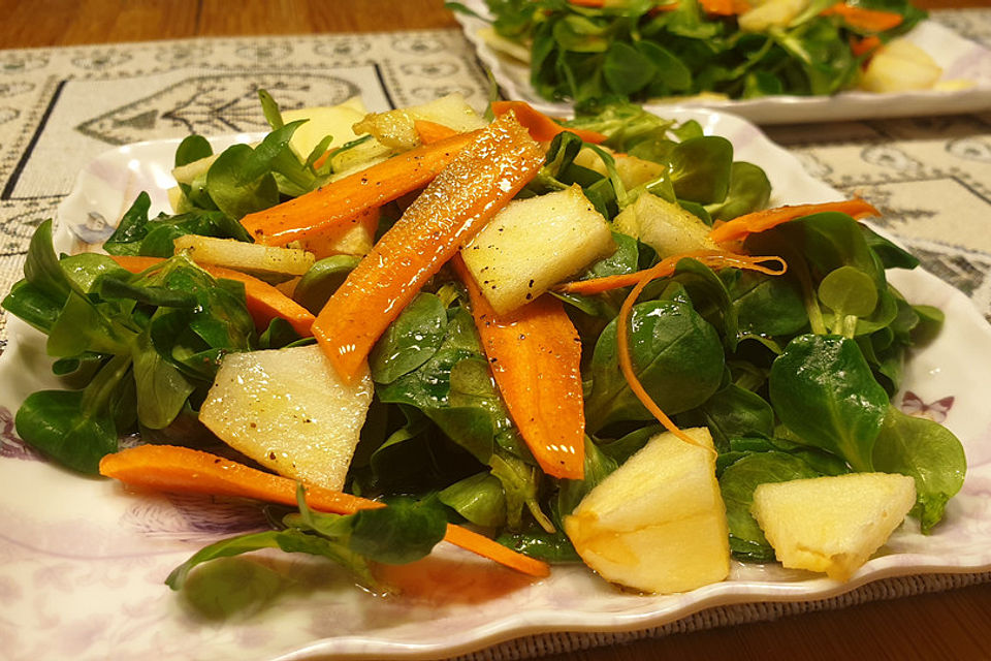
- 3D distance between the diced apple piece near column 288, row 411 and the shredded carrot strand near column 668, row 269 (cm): 9.2
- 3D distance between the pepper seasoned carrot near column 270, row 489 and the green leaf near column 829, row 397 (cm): 12.5
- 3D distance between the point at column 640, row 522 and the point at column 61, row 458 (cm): 12.8
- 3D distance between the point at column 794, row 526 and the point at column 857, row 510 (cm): 1.3
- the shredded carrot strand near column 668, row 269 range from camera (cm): 28.1
